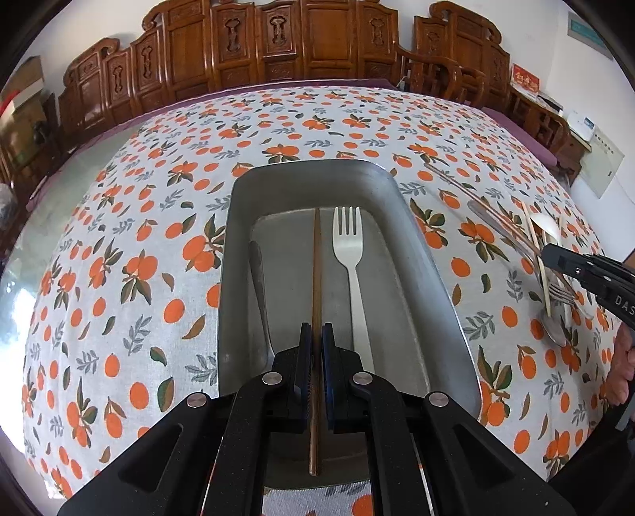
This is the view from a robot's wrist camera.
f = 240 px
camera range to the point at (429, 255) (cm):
13.6
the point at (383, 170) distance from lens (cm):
18.1
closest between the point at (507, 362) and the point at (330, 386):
point at (330, 386)
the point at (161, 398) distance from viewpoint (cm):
13.2
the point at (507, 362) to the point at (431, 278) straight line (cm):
11.3
